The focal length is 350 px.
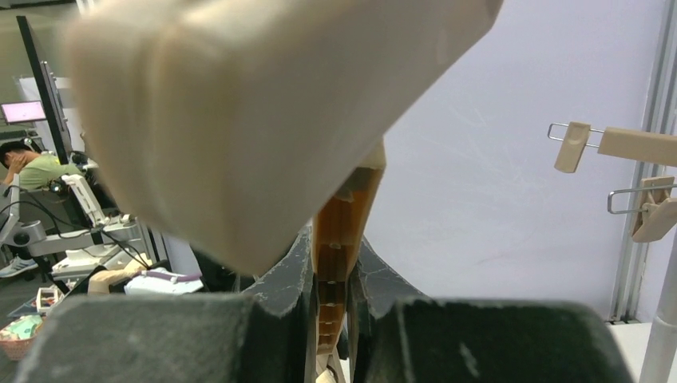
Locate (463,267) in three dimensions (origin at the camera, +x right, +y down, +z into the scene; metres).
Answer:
(0.283, 0.168, 0.770)

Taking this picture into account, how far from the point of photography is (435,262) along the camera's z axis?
2.516 feet

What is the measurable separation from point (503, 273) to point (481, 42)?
0.49 m

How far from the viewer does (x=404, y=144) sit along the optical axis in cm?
68.7

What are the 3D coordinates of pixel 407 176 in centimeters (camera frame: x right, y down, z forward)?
(14.5, -3.3, 70.7)

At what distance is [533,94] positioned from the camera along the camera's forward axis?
2.142 feet

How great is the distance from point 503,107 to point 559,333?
72.0cm

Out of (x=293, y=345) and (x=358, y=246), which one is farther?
(x=358, y=246)

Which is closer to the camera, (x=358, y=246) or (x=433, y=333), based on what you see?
(x=433, y=333)

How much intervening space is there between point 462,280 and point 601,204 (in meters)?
0.33

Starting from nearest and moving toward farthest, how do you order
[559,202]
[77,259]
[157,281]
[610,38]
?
[157,281], [610,38], [559,202], [77,259]

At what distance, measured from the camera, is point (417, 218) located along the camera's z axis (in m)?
0.73

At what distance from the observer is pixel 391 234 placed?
746 mm

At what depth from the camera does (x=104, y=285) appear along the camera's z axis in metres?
0.82

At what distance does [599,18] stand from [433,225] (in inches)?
18.89

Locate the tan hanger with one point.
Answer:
(240,120)

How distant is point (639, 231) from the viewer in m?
0.27

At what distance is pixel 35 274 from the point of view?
298.4 cm
